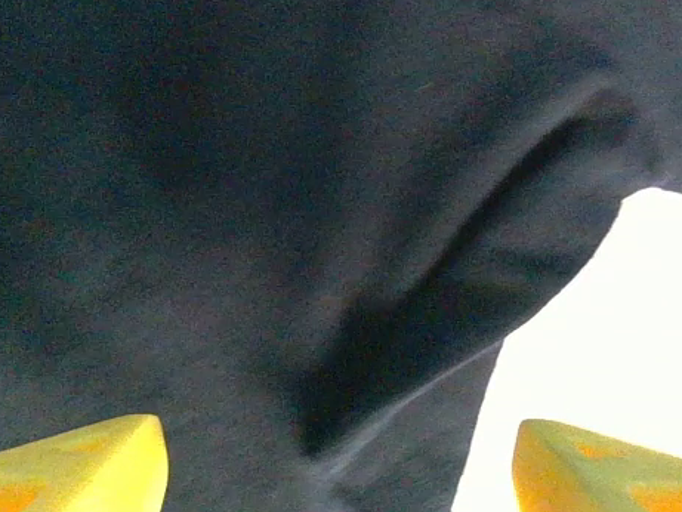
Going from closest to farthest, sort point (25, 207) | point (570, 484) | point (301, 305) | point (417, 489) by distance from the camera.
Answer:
point (570, 484) → point (25, 207) → point (301, 305) → point (417, 489)

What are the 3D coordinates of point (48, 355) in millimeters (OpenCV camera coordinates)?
(-69, 23, 134)

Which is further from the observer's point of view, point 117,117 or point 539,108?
point 539,108

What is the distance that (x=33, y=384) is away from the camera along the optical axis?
0.444 feet

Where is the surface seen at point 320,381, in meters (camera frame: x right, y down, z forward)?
(-0.006, 0.034, 0.159)

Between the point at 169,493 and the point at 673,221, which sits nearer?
the point at 169,493

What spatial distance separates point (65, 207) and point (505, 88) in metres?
0.112

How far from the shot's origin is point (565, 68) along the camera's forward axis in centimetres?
15.4

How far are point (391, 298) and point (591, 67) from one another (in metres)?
0.083

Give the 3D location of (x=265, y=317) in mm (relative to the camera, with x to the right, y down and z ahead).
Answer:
(-19, 16, 149)

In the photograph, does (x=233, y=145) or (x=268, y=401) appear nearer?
(x=233, y=145)

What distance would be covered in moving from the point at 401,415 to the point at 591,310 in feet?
0.224

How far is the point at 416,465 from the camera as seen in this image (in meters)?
0.178

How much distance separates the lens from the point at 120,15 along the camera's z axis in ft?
0.390

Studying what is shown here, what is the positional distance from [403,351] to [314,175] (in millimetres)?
56

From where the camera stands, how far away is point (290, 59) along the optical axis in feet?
0.437

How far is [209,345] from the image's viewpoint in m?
0.146

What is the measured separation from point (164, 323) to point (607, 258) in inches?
5.17

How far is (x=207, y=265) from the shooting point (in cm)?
14.0

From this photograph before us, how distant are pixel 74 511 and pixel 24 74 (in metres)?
0.091

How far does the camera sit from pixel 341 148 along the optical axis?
0.142m

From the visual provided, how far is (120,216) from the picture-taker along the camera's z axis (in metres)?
0.130

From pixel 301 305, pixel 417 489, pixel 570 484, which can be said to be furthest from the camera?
pixel 417 489
